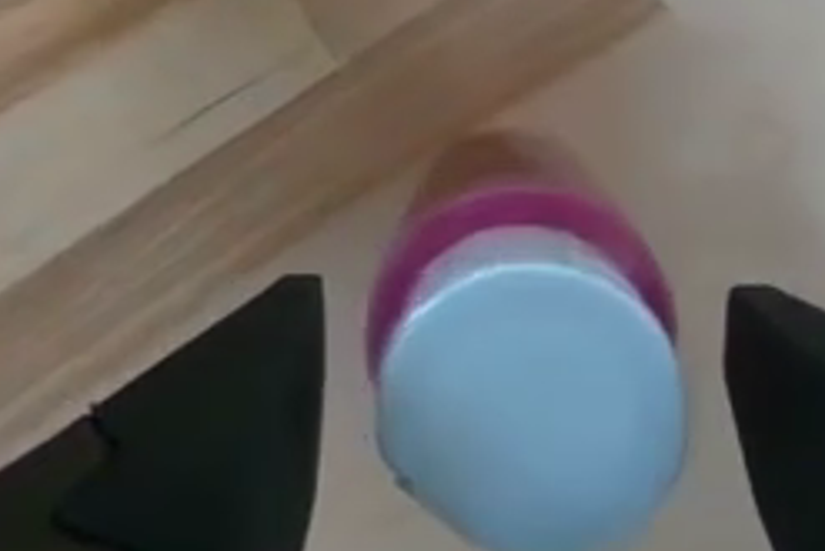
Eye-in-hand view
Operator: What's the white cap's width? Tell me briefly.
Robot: Approximately 2.7 centimeters.
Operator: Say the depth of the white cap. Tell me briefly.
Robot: About 9.4 centimeters from the camera.
